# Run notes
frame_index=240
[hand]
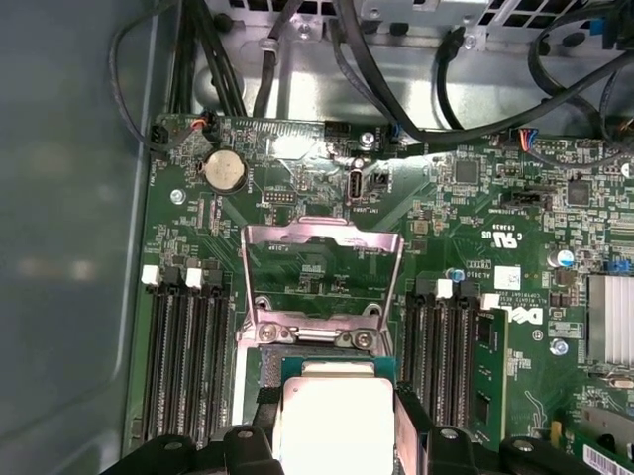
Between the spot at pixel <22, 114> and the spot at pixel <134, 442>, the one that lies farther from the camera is the spot at pixel <134, 442>.
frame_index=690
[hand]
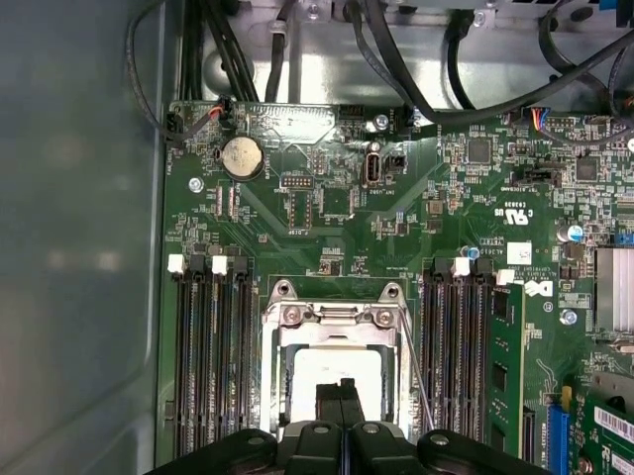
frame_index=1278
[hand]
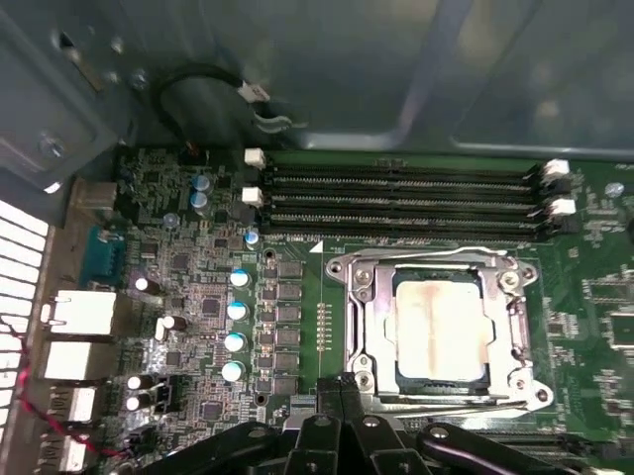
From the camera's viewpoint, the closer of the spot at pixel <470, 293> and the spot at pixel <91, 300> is the spot at pixel <91, 300>.
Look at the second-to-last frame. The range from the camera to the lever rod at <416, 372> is 0.199 meters.
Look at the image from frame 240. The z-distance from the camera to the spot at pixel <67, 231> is 0.143 meters.
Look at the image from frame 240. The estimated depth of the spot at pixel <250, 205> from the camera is 0.199 meters.
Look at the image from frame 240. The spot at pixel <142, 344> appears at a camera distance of 0.191 meters.
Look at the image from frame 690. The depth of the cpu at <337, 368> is 0.192 meters.
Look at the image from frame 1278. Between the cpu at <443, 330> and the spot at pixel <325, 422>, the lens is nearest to the spot at pixel <325, 422>.
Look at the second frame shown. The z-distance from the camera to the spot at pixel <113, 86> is 0.153 meters.
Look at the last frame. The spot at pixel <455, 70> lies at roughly 0.150 meters from the camera.
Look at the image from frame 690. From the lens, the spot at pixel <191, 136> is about 0.189 meters away.
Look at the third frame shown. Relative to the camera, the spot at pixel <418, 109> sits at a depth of 0.175 meters.
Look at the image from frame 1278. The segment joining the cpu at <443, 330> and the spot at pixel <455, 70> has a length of 0.109 meters.
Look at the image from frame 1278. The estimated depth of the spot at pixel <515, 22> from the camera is 0.127 meters.
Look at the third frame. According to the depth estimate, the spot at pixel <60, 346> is 0.150 meters from the camera.
